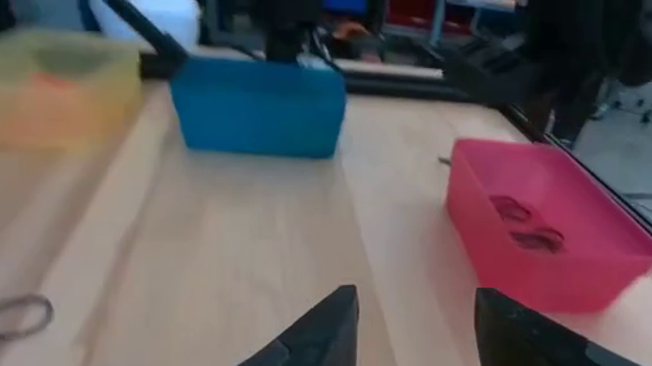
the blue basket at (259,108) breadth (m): 0.173
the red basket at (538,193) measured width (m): 0.195
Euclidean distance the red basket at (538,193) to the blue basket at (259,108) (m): 0.317
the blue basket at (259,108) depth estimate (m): 0.435
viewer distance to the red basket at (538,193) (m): 0.464
